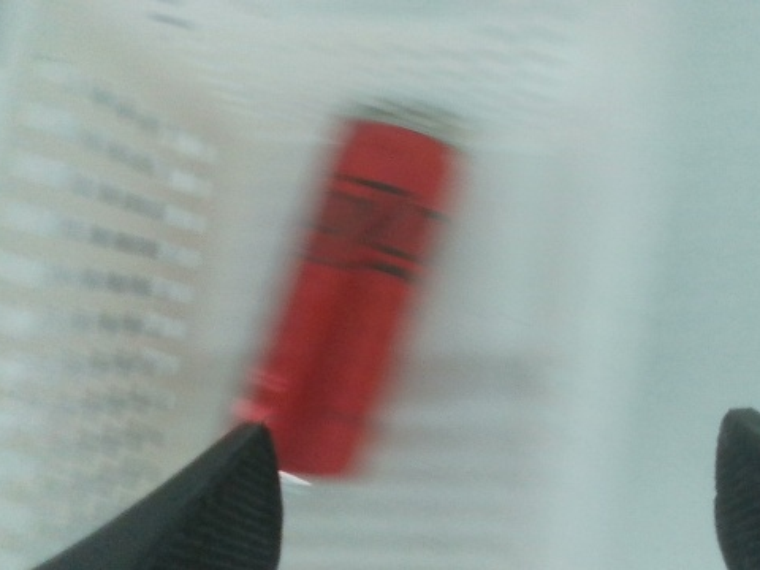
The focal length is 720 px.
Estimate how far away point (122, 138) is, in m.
0.254
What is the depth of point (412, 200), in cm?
27.7
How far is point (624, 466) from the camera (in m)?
0.326
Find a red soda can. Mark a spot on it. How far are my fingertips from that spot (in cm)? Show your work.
Where the fingertips would meet: at (503, 460), depth ≈ 11.9 cm
Red soda can: at (357, 293), depth ≈ 27.0 cm
Forward = object depth − fingertip depth = 27.0 − 11.9 = 15.1 cm
Right of the fingertips ≈ -5.0 cm
Down from the fingertips ≈ -2.7 cm
Total distance = √(forward² + right² + down²) = √(15.1² + (-5.0)² + (-2.7)²) = 16.1 cm
